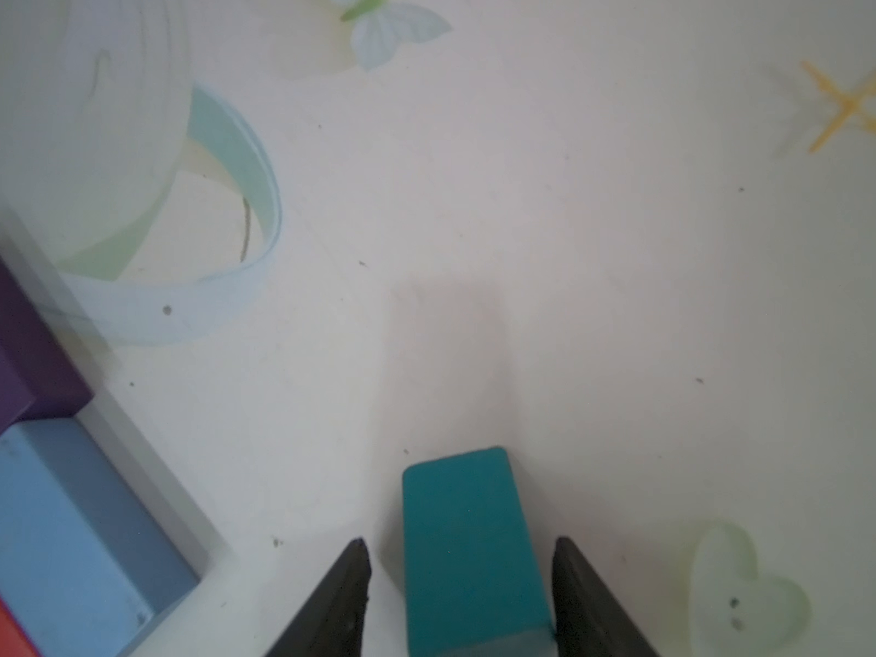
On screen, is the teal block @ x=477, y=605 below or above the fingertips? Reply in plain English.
The teal block @ x=477, y=605 appears below the fingertips in the picture.
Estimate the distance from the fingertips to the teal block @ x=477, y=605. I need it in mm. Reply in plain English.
Something like 21 mm.
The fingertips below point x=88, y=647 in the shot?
No.
